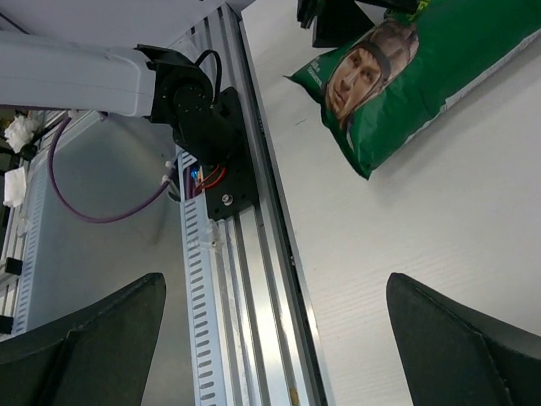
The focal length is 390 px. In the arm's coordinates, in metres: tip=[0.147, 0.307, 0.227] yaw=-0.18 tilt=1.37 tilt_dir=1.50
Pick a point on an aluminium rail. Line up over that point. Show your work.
Aluminium rail: at (255, 315)
Where the gripper would land: (409, 357)
Offset right in the image ~ -0.148 m
Offset up in the image ~ 0.055 m
Image right, in the arm's axes = (cos(yaw), sin(yaw)) = (cos(-0.18), sin(-0.18)) = (0.984, -0.179)
Image up, in the arm's axes = (-sin(yaw), cos(yaw)) = (0.179, 0.984)
Move = offset right * image right + offset up * image up = -0.148 * (0.984, -0.179) + 0.055 * (0.179, 0.984) = (-0.136, 0.081) m
Goal = tip + move = (0.147, 0.307) + (-0.136, 0.081) = (0.011, 0.388) m
Length of the move = sqrt((-0.136)**2 + 0.081**2) = 0.158 m
Lined up before the move (within 0.02 m)? 0.158 >= 0.02, so no
